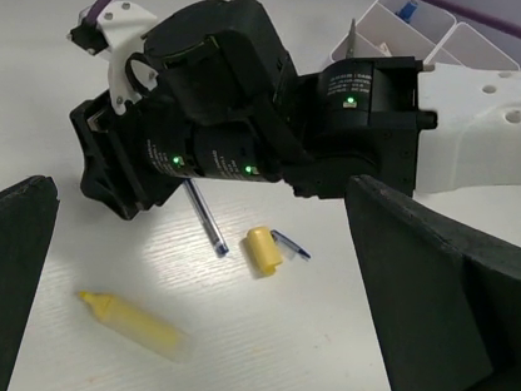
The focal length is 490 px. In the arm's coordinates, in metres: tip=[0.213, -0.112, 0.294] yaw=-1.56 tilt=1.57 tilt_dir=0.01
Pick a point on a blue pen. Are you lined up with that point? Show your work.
Blue pen: pixel (278, 236)
Where the gripper would land if lowered vertically: (85, 386)
Offset right in the image ≈ 0.168 m
Offset up in the image ≈ 0.148 m
Image right, in the arm's axes = (cos(yaw), sin(yaw)) = (cos(-1.56), sin(-1.56)) = (0.011, -1.000)
Image up, in the arm's axes = (-sin(yaw), cos(yaw)) = (1.000, 0.011)
Move = offset right × image right + offset up × image up = 0.168 × (0.011, -1.000) + 0.148 × (1.000, 0.011) = (0.150, -0.166) m
Goal = tip + move = (0.213, -0.112) + (0.150, -0.166) = (0.363, -0.278) m
Length of the move = √(0.150² + (-0.166)²) = 0.224 m
Lined up (within 0.02 m)? 0.224 ≥ 0.02, so no
